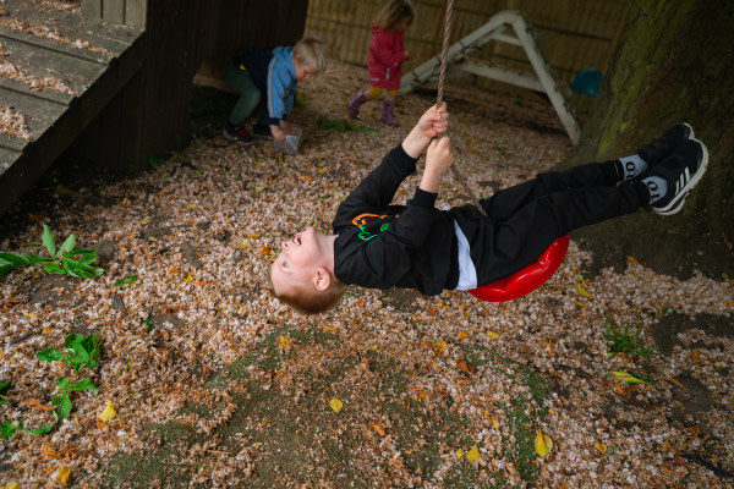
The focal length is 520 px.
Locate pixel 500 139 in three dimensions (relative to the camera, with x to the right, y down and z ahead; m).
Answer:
(1.64, -1.28, 6.32)

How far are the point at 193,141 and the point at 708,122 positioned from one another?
4.08 meters

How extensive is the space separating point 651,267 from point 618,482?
1.95 meters

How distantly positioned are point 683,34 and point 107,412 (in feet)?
14.2

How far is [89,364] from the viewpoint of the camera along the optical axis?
2439 millimetres

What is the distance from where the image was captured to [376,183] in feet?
7.97

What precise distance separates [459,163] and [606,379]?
2.90m

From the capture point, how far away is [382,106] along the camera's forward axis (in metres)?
6.70

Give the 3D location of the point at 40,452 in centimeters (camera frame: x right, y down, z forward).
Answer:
(-131, 84, 207)

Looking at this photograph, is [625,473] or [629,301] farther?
[629,301]

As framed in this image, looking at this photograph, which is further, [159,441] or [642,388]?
[642,388]

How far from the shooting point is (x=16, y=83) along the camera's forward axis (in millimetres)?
3174

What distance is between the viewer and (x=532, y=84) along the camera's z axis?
6.34 metres

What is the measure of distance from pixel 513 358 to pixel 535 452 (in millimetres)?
622

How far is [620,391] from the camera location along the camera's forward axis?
2.81 metres

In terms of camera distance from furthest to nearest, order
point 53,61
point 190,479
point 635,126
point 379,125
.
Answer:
point 379,125 > point 635,126 > point 53,61 > point 190,479

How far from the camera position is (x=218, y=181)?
418 cm

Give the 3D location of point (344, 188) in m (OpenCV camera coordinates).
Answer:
(-0.19, -0.48, 4.42)

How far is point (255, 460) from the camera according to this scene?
2197 millimetres

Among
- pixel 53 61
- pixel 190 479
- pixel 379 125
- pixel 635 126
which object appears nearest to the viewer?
pixel 190 479

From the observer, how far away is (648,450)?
249 centimetres

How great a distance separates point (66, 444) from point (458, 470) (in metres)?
1.66
